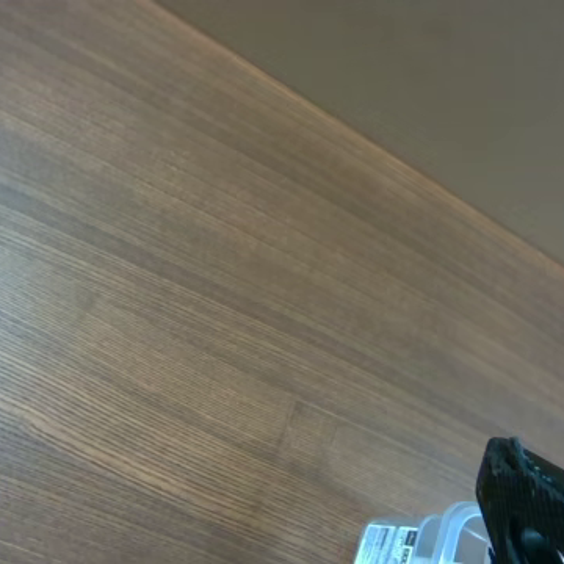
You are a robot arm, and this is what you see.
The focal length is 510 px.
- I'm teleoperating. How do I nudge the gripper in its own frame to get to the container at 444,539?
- Right 11.4 centimetres, down 17.6 centimetres and forward 11.6 centimetres
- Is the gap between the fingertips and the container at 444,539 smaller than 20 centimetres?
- No
